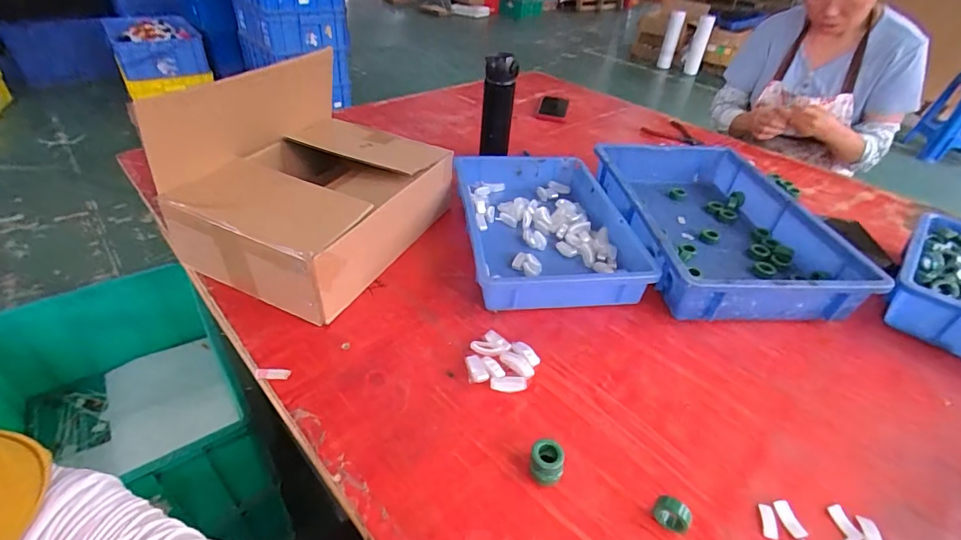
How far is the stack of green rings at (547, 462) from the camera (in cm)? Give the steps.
Endpoints: (547, 438), (547, 485)
Real size ≈ 4.4 cm
Size in pixels = 485 - 438 = 47 px
Focal length ≈ 460 px
Distance = focal length × real size / size in pixels = 460 × 4.4 / 47 = 43.1 cm
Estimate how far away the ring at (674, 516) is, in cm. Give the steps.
Endpoints: (653, 504), (691, 523)
Real size ≈ 3.7 cm
Size in pixels = √((691 - 653)² + (523 - 504)²) = 42 px
Distance = focal length × real size / size in pixels = 460 × 3.7 / 42 = 40.5 cm
